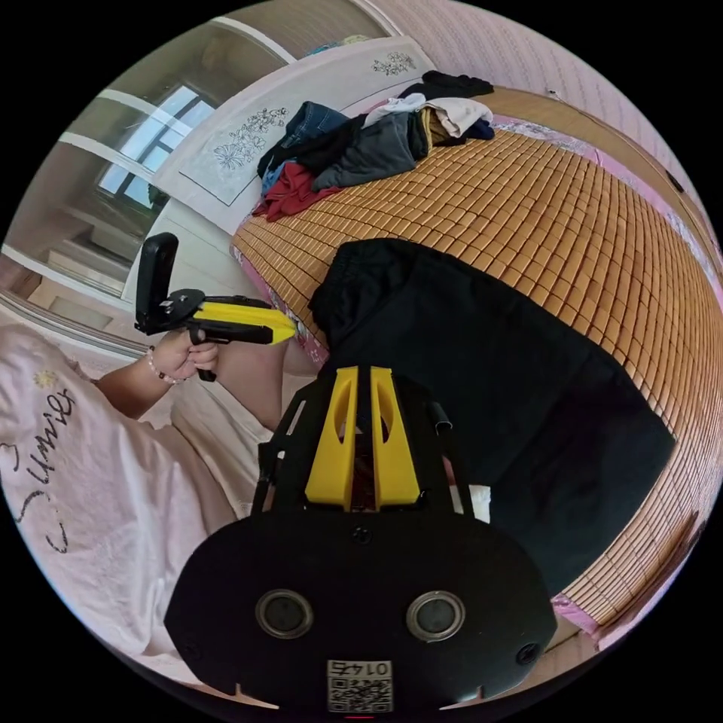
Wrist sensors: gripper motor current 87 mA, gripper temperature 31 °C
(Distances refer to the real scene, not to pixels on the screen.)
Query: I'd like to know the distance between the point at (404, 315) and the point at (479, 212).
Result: About 333 mm.
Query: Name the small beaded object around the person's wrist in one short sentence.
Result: It is a bracelet.
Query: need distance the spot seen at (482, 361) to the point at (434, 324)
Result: About 88 mm apart.
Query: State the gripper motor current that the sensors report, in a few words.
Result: 87 mA
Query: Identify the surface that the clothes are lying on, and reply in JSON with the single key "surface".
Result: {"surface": "bed covered with a bamboo mat"}
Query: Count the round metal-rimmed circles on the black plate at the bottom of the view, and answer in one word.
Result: Two
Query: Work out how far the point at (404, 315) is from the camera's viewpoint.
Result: It's roughly 316 mm from the lens.
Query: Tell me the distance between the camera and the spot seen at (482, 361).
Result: 260 mm, roughly.
